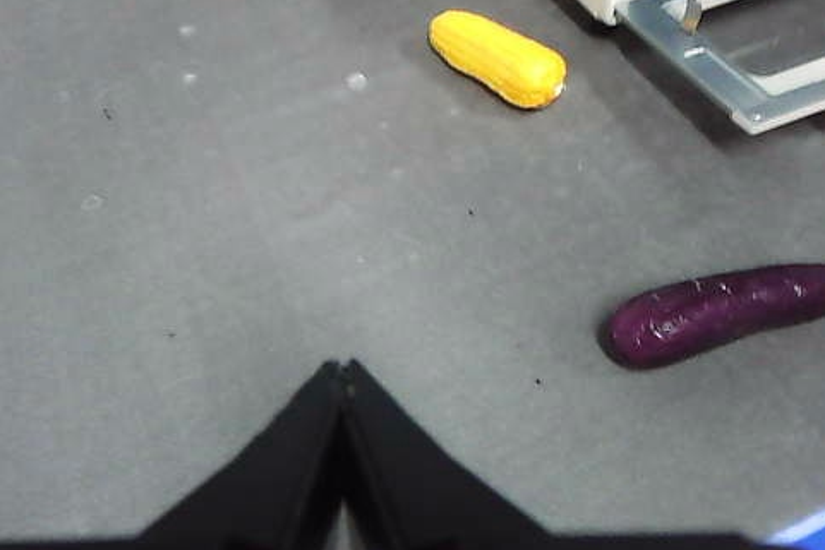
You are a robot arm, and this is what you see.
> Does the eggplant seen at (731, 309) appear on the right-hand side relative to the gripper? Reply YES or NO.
YES.
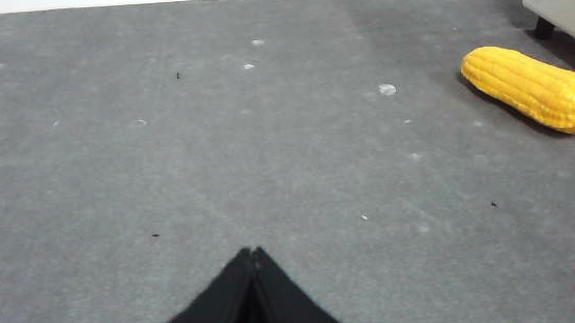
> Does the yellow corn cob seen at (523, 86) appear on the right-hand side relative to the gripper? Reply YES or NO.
YES.
